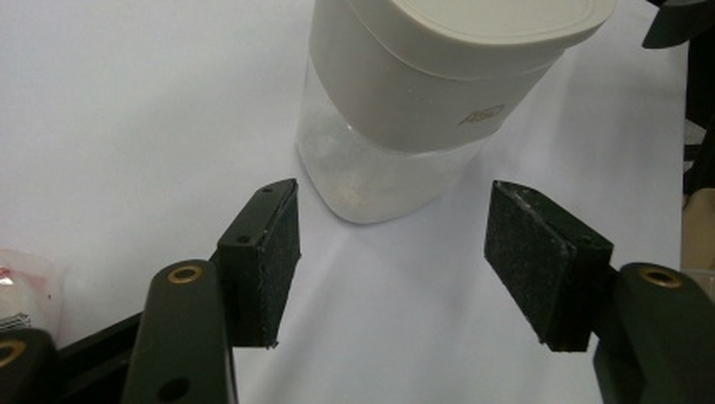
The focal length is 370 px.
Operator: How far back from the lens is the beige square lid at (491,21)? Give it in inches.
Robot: about 4.5 inches
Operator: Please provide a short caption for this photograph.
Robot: Open gripper approaching a lidded container
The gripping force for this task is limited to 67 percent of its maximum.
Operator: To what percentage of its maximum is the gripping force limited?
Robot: The gripping force is limited to 67 percent of its maximum.
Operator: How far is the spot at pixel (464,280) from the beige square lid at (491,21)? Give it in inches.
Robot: about 4.7 inches
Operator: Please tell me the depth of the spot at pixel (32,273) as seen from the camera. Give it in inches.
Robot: about 5.6 inches
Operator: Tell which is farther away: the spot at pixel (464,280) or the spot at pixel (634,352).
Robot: the spot at pixel (464,280)
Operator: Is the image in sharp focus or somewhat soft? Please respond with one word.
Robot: Soft
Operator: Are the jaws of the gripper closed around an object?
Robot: No, the jaws are open with nothing held between them.
